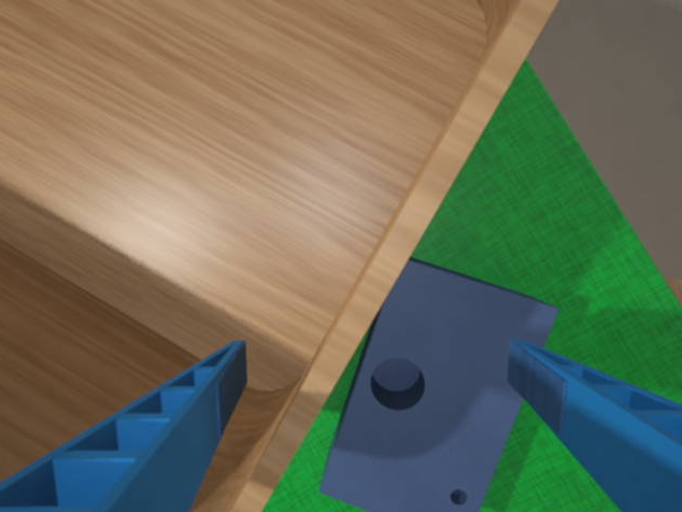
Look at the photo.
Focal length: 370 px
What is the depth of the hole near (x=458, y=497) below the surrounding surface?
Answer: 8mm
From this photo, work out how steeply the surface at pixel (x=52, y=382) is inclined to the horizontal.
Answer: 90°
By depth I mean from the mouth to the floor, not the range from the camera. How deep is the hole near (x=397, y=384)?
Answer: 22mm
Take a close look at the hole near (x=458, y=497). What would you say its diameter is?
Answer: 8mm
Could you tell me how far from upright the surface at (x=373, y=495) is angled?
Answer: 90°
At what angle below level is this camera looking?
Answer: 83°
